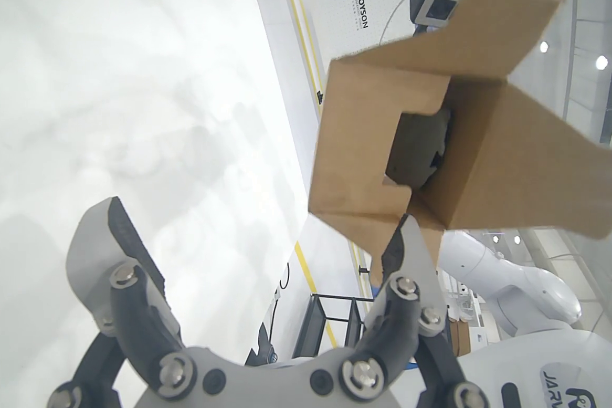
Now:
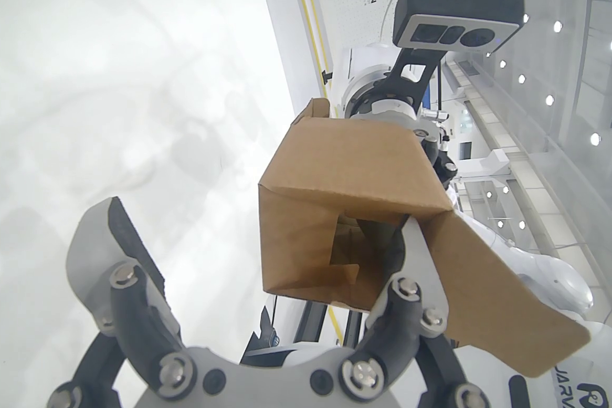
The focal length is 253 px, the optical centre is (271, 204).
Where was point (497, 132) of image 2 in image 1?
hidden
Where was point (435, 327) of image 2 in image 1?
on the gripper
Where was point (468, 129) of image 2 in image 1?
hidden
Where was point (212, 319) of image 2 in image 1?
[213, 331]
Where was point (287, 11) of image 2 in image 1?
[283, 35]
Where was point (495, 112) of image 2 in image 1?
hidden
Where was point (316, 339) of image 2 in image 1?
[314, 354]
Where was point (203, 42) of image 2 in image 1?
[208, 70]
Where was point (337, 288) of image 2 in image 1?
moved
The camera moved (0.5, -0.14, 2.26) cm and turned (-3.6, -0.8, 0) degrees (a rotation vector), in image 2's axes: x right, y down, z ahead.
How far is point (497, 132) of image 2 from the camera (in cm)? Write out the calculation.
Match in image 1: hidden, so can't triangulate
Depth by eye ≈ 486.4 cm
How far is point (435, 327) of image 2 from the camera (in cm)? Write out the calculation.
Match in image 1: it moves with the camera, so can't triangulate
Depth by eye ≈ 7.7 cm
